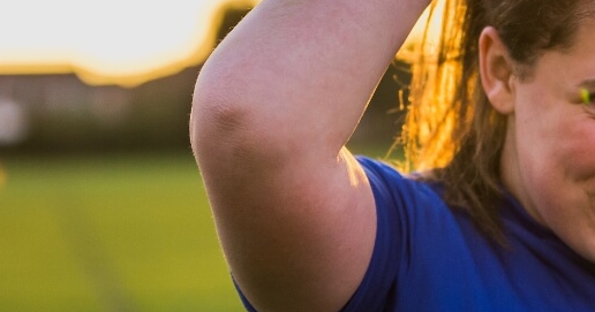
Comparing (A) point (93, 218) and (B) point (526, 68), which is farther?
(A) point (93, 218)

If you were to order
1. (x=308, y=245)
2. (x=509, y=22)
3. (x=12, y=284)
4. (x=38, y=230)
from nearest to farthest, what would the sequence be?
1. (x=308, y=245)
2. (x=509, y=22)
3. (x=12, y=284)
4. (x=38, y=230)

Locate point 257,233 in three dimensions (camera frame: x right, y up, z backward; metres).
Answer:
(-0.05, -0.10, -1.61)

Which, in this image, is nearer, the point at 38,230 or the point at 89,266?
the point at 89,266

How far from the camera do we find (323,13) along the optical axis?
168 cm

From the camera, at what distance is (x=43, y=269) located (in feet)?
55.0

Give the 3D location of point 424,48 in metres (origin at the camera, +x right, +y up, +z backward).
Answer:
(0.22, 0.18, -2.20)

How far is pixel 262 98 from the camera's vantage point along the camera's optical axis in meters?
1.58

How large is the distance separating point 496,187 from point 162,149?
55841mm

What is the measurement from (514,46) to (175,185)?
34.0 metres

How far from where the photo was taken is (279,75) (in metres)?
1.60

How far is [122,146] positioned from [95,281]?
43445 millimetres

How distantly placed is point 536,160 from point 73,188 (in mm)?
36148

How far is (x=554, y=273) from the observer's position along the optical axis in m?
1.85

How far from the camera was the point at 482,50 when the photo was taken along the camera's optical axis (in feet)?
6.49

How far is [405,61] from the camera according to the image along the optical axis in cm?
234

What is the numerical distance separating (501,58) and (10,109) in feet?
214

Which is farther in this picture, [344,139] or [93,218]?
[93,218]

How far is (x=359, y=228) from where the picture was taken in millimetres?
1679

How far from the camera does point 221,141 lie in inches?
62.0

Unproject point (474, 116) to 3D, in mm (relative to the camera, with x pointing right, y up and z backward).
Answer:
(282, 63, -2050)

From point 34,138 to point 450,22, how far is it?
5862 cm

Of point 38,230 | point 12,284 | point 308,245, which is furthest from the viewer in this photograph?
point 38,230
